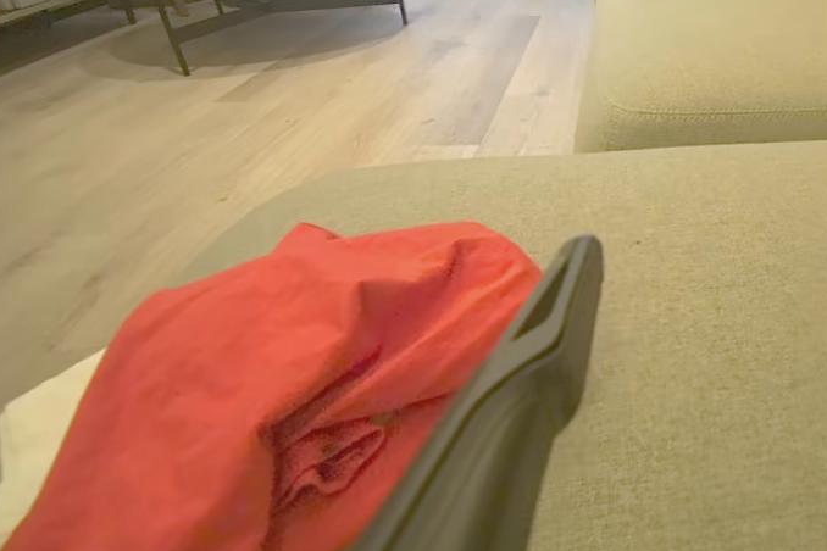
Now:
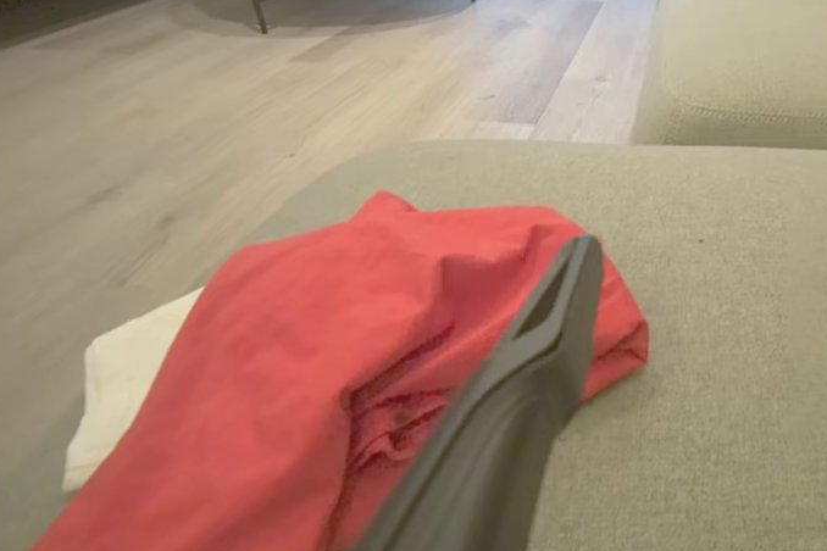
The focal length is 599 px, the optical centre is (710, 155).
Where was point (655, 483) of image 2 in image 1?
[598, 485]
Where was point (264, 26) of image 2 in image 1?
[185, 68]
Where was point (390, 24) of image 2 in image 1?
[320, 56]
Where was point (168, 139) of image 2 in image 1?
[89, 195]
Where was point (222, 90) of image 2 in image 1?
[144, 139]
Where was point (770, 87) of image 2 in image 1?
[707, 86]
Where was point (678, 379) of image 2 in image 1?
[618, 381]
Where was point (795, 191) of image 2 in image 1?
[731, 185]
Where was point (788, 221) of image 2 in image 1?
[724, 214]
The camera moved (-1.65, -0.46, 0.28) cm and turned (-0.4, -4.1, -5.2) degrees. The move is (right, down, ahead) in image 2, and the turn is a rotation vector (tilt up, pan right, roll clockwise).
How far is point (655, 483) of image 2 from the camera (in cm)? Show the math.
Same point in image 1: (598, 485)
Lens distortion: small
Without the rotation = (598, 485) rotated by (0.4, 4.1, 5.2) degrees = (613, 466)
Parallax in x = 613 − 655 = -42 px
Pixels from centre = 613 − 710 = -97 px
Depth = (focal length × move right − pixels from centre × move ahead) ÷ parallax = (599 × (-1.65) − (-97) × 0.28) ÷ (-42) = (-988.35 − (-27.16)) ÷ (-42) = -961.19 ÷ (-42) = 22.9 cm
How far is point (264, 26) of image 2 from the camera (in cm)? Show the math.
Same point in image 1: (185, 68)
Lens distortion: too large to triangulate
Estimated depth ≈ 161.2 cm
